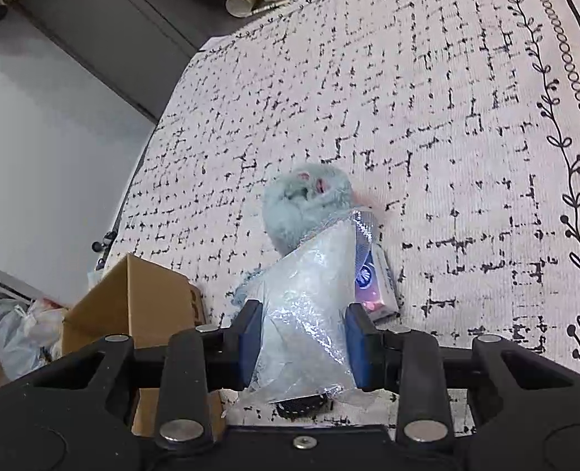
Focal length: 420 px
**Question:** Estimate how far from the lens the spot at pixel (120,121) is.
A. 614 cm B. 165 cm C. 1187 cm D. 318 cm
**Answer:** B. 165 cm

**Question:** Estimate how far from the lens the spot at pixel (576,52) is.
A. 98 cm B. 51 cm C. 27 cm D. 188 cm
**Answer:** C. 27 cm

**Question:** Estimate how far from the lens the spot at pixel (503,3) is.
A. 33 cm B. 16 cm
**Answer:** A. 33 cm

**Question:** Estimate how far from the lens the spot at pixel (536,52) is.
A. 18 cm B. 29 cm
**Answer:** B. 29 cm

